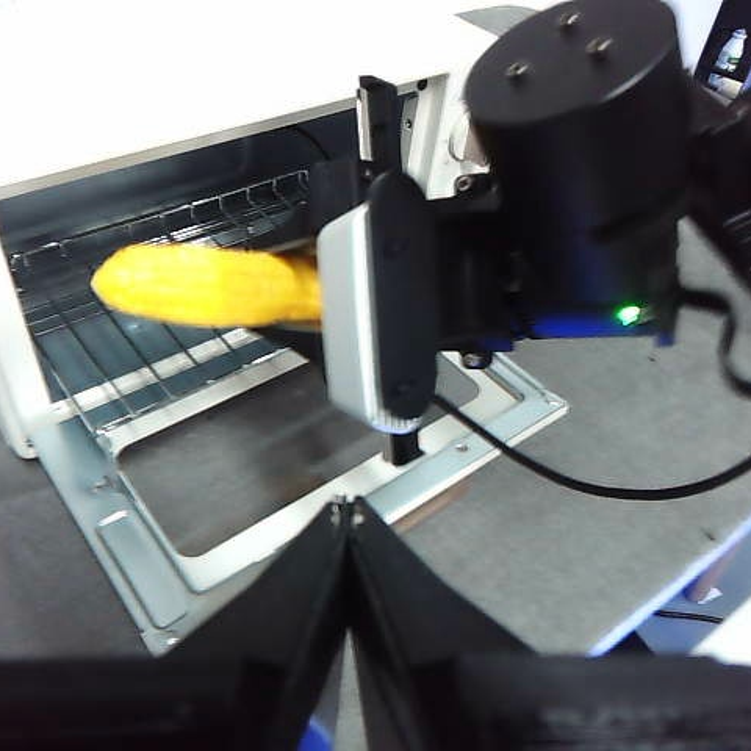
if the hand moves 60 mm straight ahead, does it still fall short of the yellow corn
yes
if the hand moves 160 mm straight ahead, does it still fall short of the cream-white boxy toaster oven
yes
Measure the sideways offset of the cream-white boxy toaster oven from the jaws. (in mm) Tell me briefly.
Should be 139 mm left.
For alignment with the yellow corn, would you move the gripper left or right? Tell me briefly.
Hmm, left.
